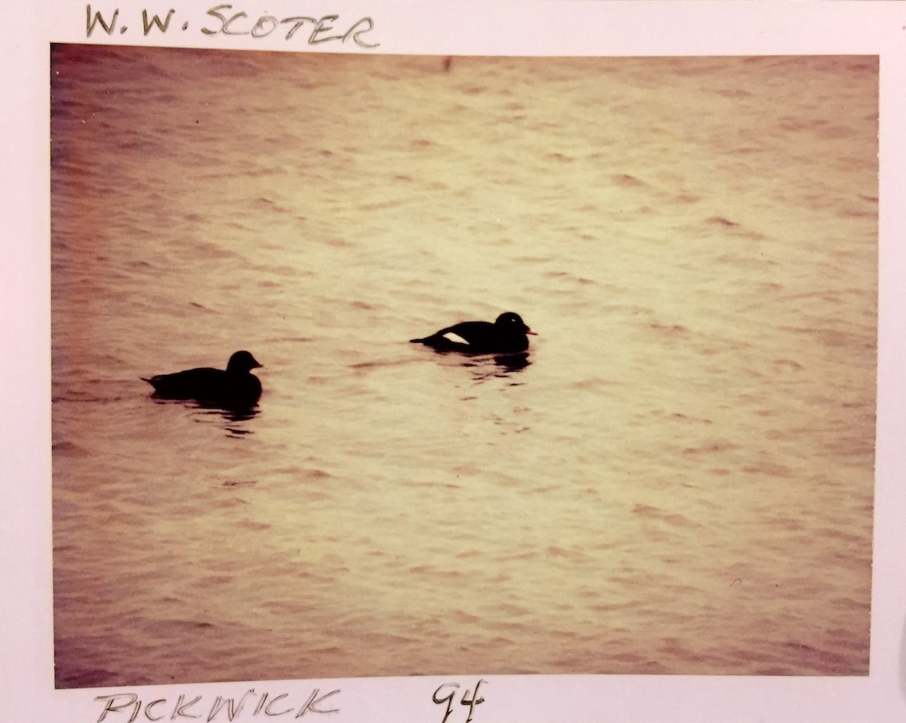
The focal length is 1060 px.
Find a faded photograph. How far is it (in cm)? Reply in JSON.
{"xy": [462, 437], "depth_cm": 12.1}
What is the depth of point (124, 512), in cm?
12.0
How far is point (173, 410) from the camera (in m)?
0.120
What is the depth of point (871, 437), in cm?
12.2
